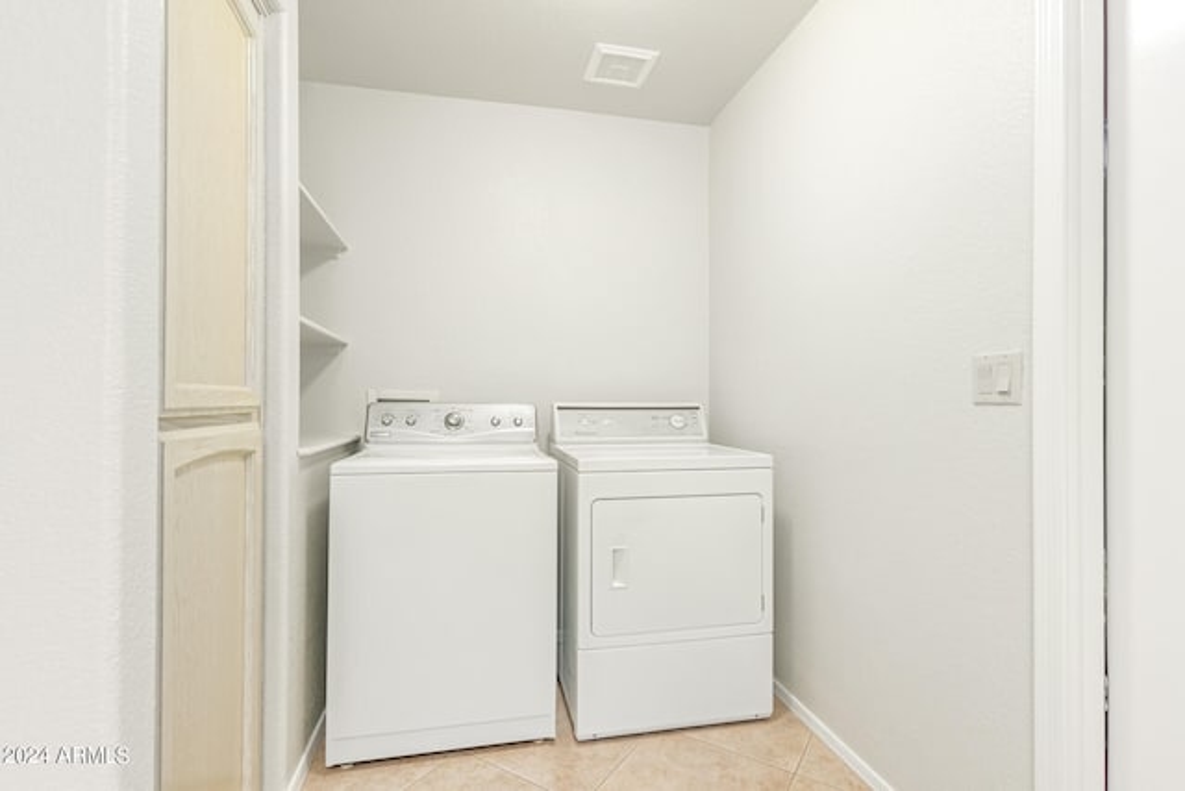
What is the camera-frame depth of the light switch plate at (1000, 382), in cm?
117.5
